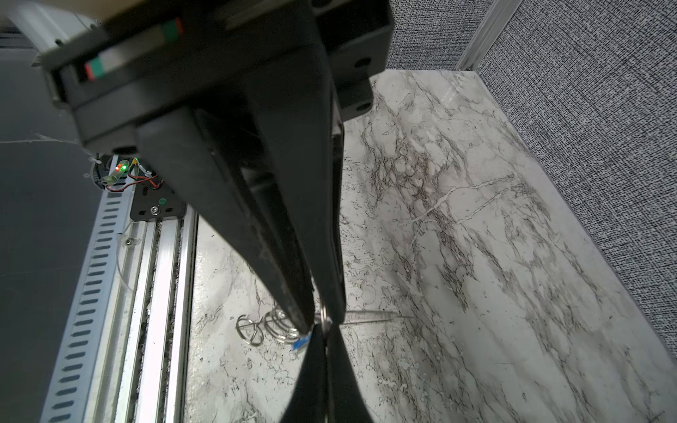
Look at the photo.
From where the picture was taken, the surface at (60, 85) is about seven centimetres away.
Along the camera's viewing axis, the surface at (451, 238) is forty-one centimetres out.
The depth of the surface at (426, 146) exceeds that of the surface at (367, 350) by nineteen centimetres.
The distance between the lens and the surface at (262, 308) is thirty-two centimetres.
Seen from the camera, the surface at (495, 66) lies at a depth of sixty-five centimetres.
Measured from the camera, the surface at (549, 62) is fifty-three centimetres away.
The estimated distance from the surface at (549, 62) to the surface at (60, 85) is seventy-eight centimetres.
